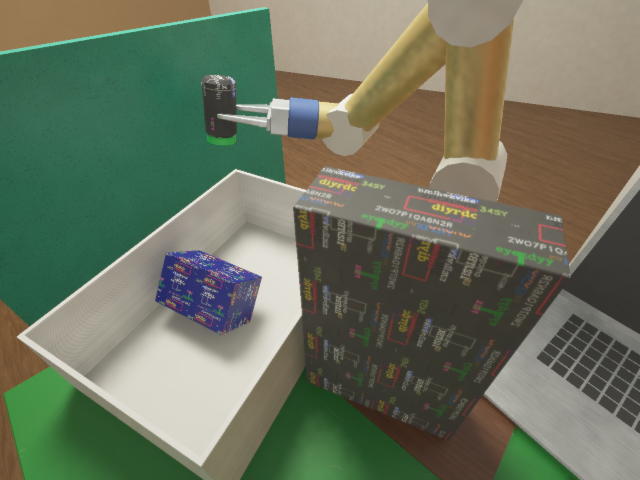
The estimated distance from the jar near (221, 104) to the box near (418, 292) is fifty-three centimetres.
Comparing the box near (418, 292) with the jar near (221, 104), the object at greater depth is the jar.
The camera is separated from the point at (339, 330) by thirty-four centimetres.
Relative to the camera, the point at (582, 319) sits at a depth of fifty centimetres.
